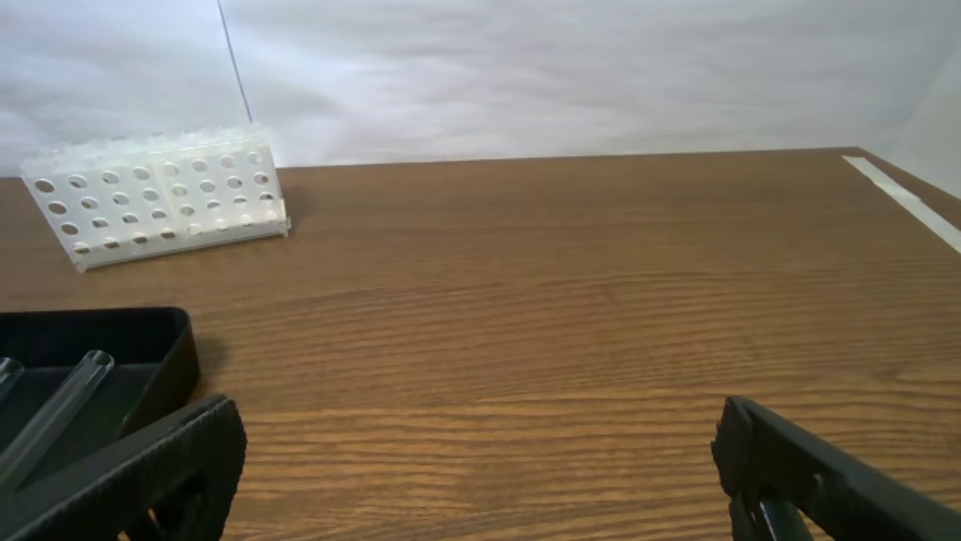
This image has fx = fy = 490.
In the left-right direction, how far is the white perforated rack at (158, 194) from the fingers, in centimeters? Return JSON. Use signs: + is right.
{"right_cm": -28.7}
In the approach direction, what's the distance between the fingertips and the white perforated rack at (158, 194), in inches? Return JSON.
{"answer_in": 11.4}
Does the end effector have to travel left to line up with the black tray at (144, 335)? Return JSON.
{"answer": true}
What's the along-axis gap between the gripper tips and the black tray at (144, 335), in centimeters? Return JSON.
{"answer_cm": 16.1}
